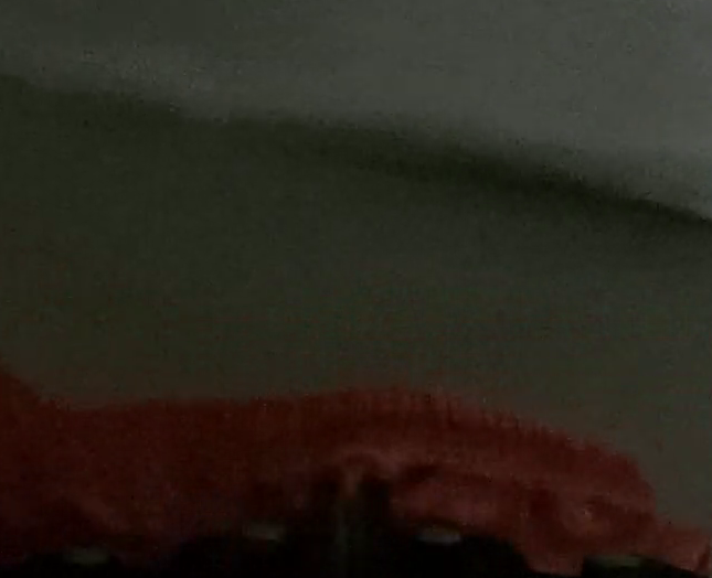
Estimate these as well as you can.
Measured point to point, the surface at (110, 371) and the surface at (644, 126) are 21.5 cm apart.
The distance of the surface at (426, 175) from the surface at (598, 250) is about 8.0 cm.
Judging by eye, the surface at (41, 287) is 29.5 cm from the camera.
Going straight from the surface at (327, 340) to the surface at (648, 128) covers 14.7 cm.
